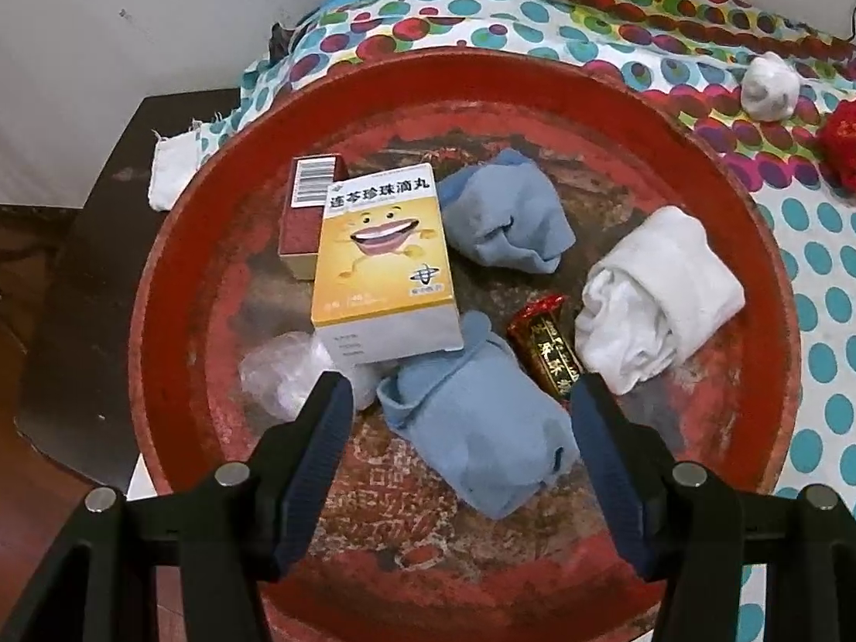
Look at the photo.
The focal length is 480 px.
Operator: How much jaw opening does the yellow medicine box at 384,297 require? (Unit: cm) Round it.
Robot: Looks like 5 cm.
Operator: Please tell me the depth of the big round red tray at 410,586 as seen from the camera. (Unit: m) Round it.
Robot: Roughly 0.17 m from the viewpoint.
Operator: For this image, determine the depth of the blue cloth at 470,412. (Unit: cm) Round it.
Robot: Its depth is about 17 cm.
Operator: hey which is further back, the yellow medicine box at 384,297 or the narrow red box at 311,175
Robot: It would be the narrow red box.
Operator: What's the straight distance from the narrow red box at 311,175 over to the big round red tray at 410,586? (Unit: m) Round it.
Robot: That's roughly 0.21 m.
